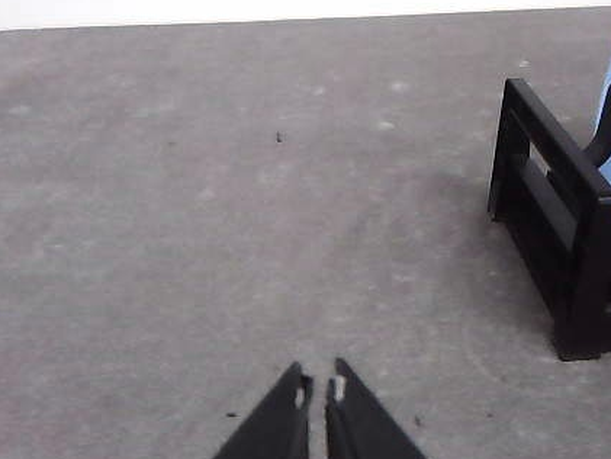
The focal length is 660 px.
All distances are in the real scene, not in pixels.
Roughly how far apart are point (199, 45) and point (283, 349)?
1.428ft

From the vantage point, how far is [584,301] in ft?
0.866

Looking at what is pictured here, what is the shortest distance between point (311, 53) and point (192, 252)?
0.319 m

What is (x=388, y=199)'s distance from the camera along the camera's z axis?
0.392 m

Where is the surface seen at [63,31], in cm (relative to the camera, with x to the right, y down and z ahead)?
(-25.8, -21.1, 70.9)

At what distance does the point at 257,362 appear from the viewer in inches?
11.25

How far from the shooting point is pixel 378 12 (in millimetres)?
698

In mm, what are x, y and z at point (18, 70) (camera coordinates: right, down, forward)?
(-265, -147, 616)

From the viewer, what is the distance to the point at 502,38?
0.617 meters

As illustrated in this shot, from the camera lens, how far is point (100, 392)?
27.7 centimetres

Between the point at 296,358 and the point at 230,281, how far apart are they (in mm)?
65

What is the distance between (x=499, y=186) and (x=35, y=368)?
25.0 cm

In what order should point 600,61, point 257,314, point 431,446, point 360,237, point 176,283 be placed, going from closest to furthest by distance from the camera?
1. point 431,446
2. point 257,314
3. point 176,283
4. point 360,237
5. point 600,61

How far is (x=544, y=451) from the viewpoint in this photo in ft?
0.790

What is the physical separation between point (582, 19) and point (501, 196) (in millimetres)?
384

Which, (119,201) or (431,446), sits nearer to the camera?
(431,446)

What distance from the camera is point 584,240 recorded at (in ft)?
0.827

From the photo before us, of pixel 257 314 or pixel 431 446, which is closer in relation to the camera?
pixel 431 446

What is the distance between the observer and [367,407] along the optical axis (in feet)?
0.344

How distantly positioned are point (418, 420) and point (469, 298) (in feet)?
0.260

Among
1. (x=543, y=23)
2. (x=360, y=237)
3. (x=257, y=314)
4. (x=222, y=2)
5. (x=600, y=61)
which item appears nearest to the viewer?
(x=257, y=314)

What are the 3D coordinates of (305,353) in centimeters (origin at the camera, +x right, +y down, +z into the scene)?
(0.0, 5.4, 28.9)

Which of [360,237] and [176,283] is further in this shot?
[360,237]
